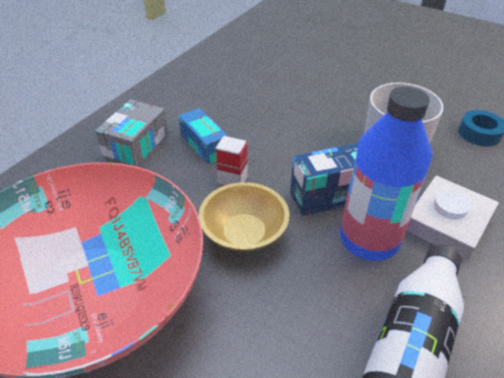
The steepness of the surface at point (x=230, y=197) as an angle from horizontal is 55°.
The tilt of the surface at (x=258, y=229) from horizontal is 0°.
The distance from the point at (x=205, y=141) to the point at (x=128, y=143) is 9cm.
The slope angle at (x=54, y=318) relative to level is 0°.
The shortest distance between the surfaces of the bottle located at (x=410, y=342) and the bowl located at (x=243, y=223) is 11cm.
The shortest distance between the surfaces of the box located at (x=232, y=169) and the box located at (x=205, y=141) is 2cm.
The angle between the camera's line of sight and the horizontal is 44°.
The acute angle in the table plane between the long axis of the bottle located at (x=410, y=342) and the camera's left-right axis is 60°.
